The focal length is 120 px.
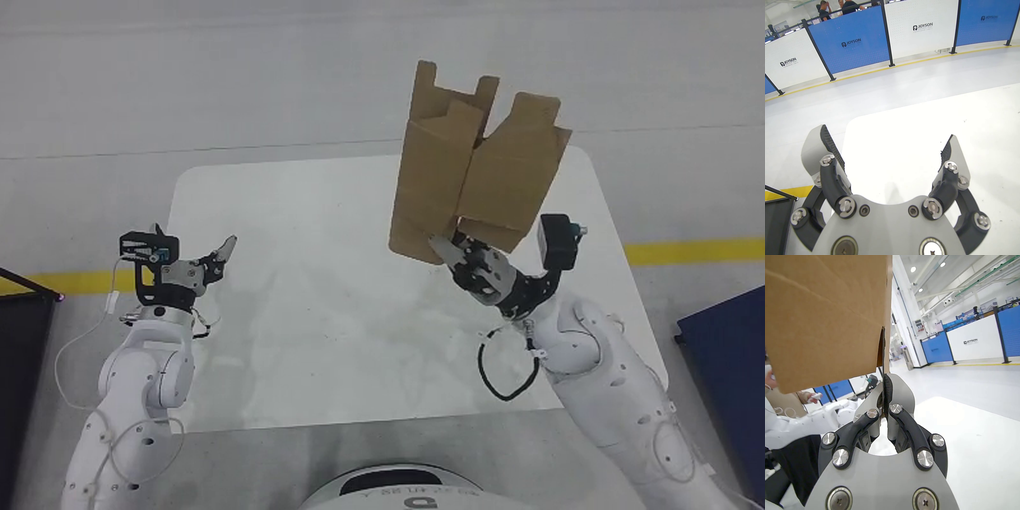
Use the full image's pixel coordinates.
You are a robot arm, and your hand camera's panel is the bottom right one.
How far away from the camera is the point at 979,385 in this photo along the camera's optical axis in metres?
1.958

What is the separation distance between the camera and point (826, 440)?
72mm

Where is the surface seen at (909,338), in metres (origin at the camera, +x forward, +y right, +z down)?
(4.011, 0.494, -1.486)

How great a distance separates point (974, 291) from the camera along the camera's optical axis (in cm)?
390.7

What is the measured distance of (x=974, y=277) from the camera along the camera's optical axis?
12.635 ft

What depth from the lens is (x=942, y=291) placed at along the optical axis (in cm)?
463.5

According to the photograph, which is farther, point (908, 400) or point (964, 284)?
point (964, 284)

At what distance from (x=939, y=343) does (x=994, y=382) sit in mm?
2112

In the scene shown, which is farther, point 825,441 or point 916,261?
point 916,261

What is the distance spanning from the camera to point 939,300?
470.6 centimetres

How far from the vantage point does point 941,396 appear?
6.993ft

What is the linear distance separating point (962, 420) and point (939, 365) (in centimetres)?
370.5

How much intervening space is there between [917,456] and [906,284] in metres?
4.406

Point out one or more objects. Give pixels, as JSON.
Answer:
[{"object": "carton", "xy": [820, 317]}]

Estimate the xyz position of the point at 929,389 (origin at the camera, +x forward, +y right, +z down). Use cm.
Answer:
(255.7, 73.5, 17.5)

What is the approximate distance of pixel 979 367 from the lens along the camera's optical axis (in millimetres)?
2628

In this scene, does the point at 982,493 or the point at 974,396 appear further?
the point at 974,396

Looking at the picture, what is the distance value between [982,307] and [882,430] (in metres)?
5.342
